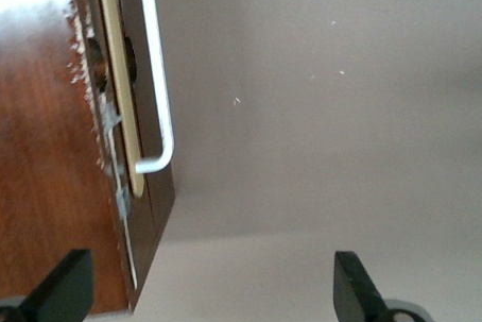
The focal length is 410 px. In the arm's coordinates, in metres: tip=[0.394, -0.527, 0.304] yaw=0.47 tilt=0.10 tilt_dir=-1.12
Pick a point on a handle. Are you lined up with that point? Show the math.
Handle: pixel (156, 62)
Going straight down, the gripper lands at: (230, 122)
Error right in the picture ≈ -0.049 m
Error up in the picture ≈ 0.078 m
Picture right, in the arm's axes = (cos(yaw), sin(yaw)) = (cos(0.47), sin(0.47)) = (0.892, 0.453)
Picture up, in the arm's axes = (-sin(yaw), cos(yaw)) = (-0.453, 0.892)
Move = error right × picture right + error up × picture up = -0.049 × (0.892, 0.453) + 0.078 × (-0.453, 0.892) = (-0.079, 0.047) m
New position = tip + move = (0.394, -0.527) + (-0.079, 0.047) = (0.315, -0.480) m
Distance to move = √((-0.079)² + 0.047²) = 0.092 m
Lined up (within 0.02 m)? 0.092 ≥ 0.02, so no
